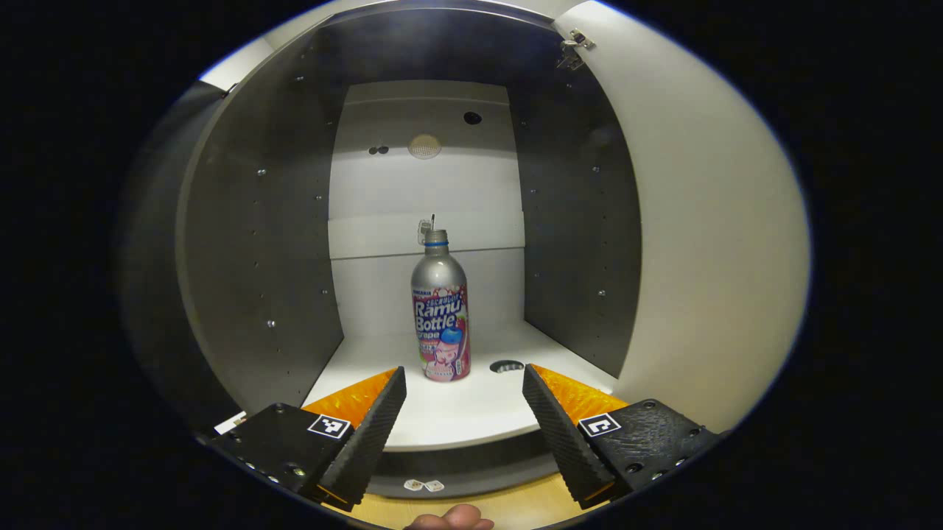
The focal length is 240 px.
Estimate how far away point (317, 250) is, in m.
0.285
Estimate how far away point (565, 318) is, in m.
0.302
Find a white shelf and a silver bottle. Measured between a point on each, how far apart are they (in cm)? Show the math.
White shelf: at (457, 416), depth ~ 17.6 cm
Silver bottle: at (440, 316), depth ~ 22.6 cm
Gap in the image plane ~ 10.1 cm
Depth gap = 22.6 - 17.6 = 5.0 cm
Straight-line distance = sqrt(gap in the image plane**2 + depth gap**2) = sqrt(10.1**2 + 5.0**2) = 11.3 cm
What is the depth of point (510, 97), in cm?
36.8
